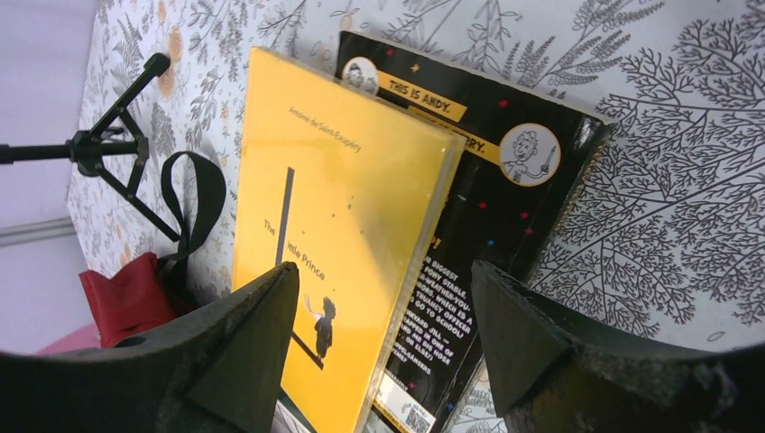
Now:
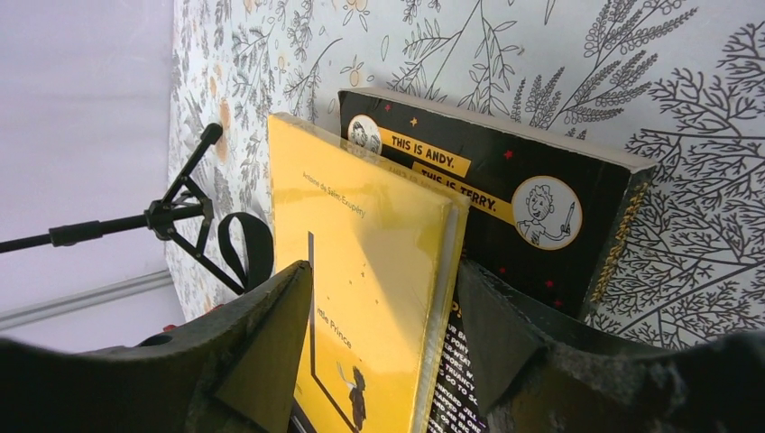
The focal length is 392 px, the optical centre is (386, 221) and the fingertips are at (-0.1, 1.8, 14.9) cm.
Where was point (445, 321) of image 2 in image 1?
[423, 253]
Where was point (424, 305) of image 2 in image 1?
[412, 241]
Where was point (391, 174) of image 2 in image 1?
[396, 112]
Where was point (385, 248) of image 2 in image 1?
[378, 182]
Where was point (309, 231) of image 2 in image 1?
[290, 166]
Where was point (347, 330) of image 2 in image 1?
[322, 262]
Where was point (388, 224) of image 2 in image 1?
[383, 160]
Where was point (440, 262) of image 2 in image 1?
[432, 196]
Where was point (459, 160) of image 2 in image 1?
[455, 106]
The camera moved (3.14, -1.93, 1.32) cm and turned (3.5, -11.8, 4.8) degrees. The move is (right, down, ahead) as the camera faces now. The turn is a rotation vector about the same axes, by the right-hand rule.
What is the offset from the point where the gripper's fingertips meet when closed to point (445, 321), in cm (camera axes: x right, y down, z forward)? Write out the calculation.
In image 1: (423, 253)
Lens distortion: small
With the camera's turn undone = (423, 253) rotated by (-3.5, 11.8, -4.8) degrees = (512, 272)
Shift in x = 512 - 445 = 67 px
Pixels from centre = 512 - 386 = 126 px
Depth = (focal length * move right - pixels from centre * move ahead) / shift = (392 * 3.14 - 126 * 1.32) / 67 = (1230.88 - 166.32) / 67 = 1064.56 / 67 = 15.9 cm
Right of the camera = (x - centre x) * depth / focal length = (445 - 386) * 15.9 / 392 = 2.4 cm
Down from the camera = (y - centre y) * depth / focal length = (321 - 221) * 15.9 / 392 = 4.1 cm
From the fingertips = (right, down, depth) - fingertips = (2.4, 4.1, 15.9) - (-0.1, 1.8, 14.9) = (2.5, 2.3, 1.0) cm
Between the fingers? no
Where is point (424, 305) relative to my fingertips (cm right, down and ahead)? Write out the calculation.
In image 1: (412, 241)
Lens distortion: small
With the camera's turn undone = (412, 241) rotated by (-3.5, 11.8, -4.8) degrees = (498, 261)
Shift in x = 498 - 424 = 74 px
Pixels from centre = 498 - 386 = 112 px
Depth = (focal length * move right - pixels from centre * move ahead) / shift = (392 * 3.14 - 112 * 1.32) / 74 = (1230.88 - 147.84) / 74 = 1083.04 / 74 = 14.6 cm
Right of the camera = (x - centre x) * depth / focal length = (424 - 386) * 14.6 / 392 = 1.4 cm
Down from the camera = (y - centre y) * depth / focal length = (305 - 221) * 14.6 / 392 = 3.1 cm
From the fingertips = (right, down, depth) - fingertips = (1.4, 3.1, 14.6) - (-0.1, 1.8, 14.9) = (1.5, 1.3, -0.3) cm
Between the fingers? yes
